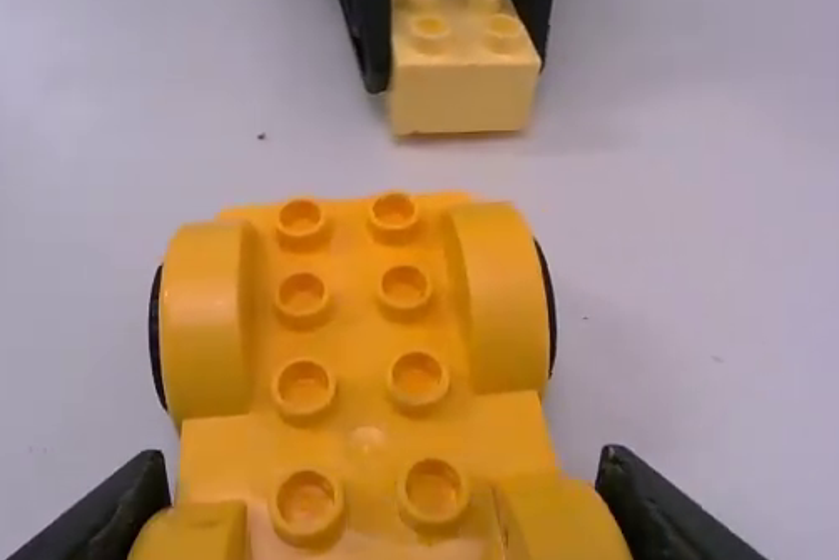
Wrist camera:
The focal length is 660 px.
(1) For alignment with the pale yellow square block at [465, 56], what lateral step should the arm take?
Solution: right 1.7 centimetres
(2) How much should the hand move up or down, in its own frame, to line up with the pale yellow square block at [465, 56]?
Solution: up 4.7 centimetres
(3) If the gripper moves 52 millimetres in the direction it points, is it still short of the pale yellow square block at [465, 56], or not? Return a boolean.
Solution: true
